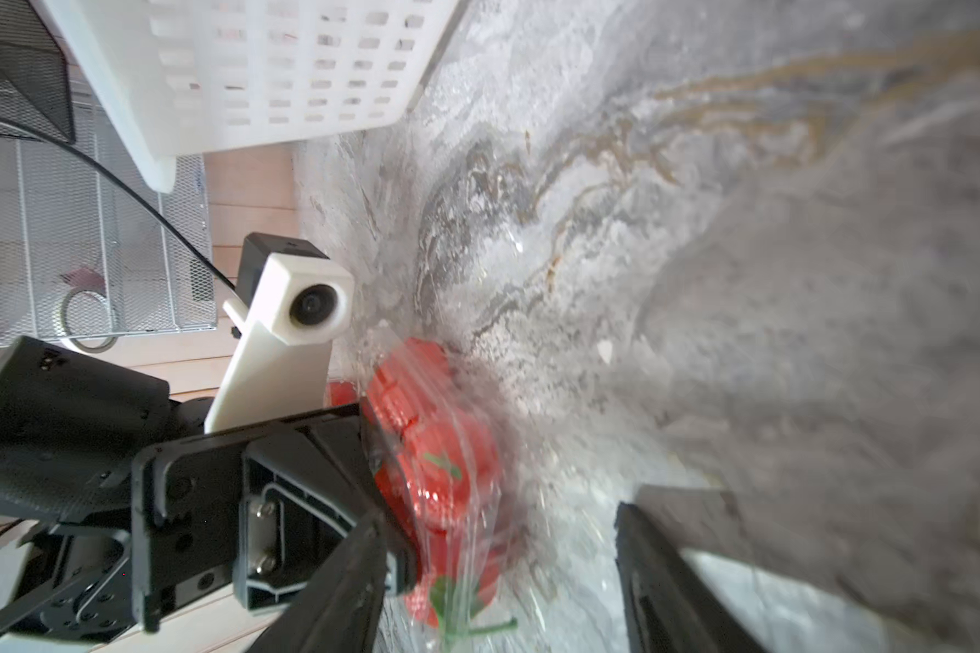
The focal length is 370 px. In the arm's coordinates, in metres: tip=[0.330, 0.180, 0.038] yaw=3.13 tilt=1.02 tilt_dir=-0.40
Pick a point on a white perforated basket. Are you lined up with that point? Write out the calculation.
White perforated basket: at (210, 73)
Where the gripper would land, going straight down: (584, 493)
Error right in the picture ≈ -0.085 m
Error up in the picture ≈ 0.120 m
Picture right, in the arm's axes = (cos(yaw), sin(yaw)) = (cos(3.13), sin(3.13)) = (-1.000, 0.012)
Picture up, in the arm's axes = (-sin(yaw), cos(yaw)) = (-0.012, -1.000)
Move = error right × picture right + error up × picture up = -0.085 × (-1.000, 0.012) + 0.120 × (-0.012, -1.000) = (0.084, -0.121) m
New position = tip + move = (0.330, 0.180) + (0.084, -0.121) = (0.414, 0.059) m
Distance to move = √(0.084² + (-0.121)²) = 0.147 m
Lined up (within 0.02 m)? 0.147 ≥ 0.02, so no
